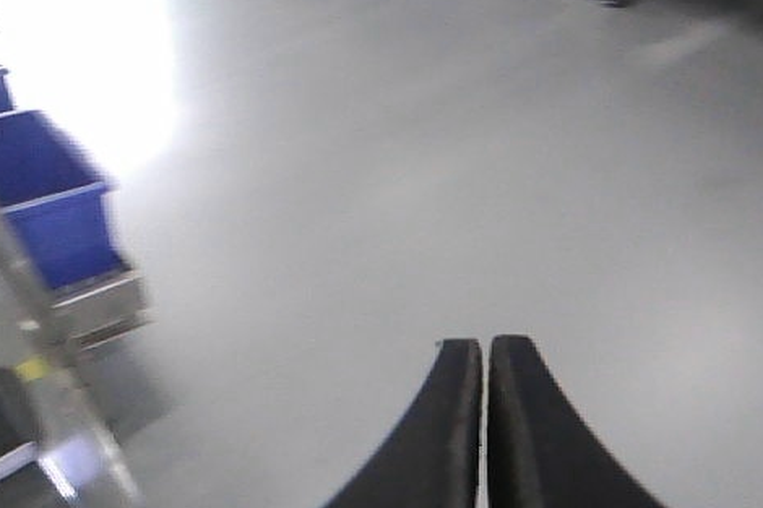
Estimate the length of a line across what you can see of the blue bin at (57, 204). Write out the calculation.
Actual size ≈ 32.1 cm
Edge pixels: (6, 113), (97, 274)
Apparent size = √((97 − 6)² + (274 − 113)²) = 185 px
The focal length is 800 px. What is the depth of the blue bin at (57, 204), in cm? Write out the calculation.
Depth = focal length × actual size ÷ apparent size = 800 × 32.1 ÷ 185 = 138.8 cm
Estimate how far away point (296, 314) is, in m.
1.523
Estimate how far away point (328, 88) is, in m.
2.208
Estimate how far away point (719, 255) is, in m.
1.579
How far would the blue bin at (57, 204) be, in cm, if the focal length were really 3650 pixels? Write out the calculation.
Depth = focal length × actual size ÷ apparent size = 3650 × 32.1 ÷ 185 = 633.3 cm
